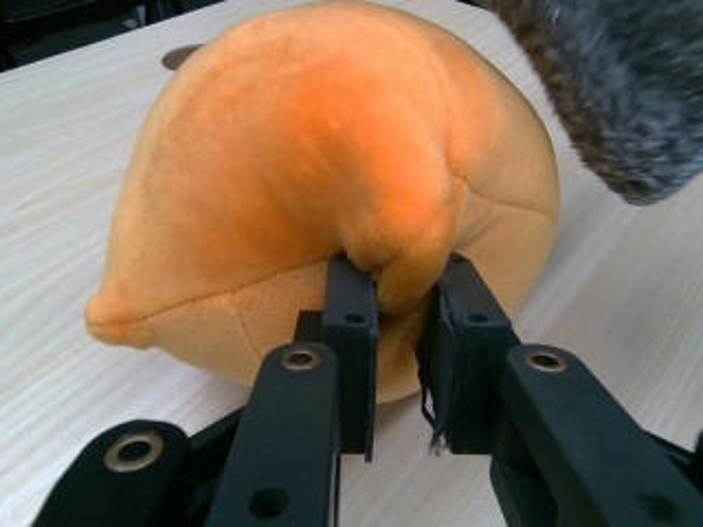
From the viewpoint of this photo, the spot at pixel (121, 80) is 14 in away.
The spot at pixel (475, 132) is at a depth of 4 in.
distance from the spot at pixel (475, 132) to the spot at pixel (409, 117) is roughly 1 in
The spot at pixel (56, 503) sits 2 in from the camera.
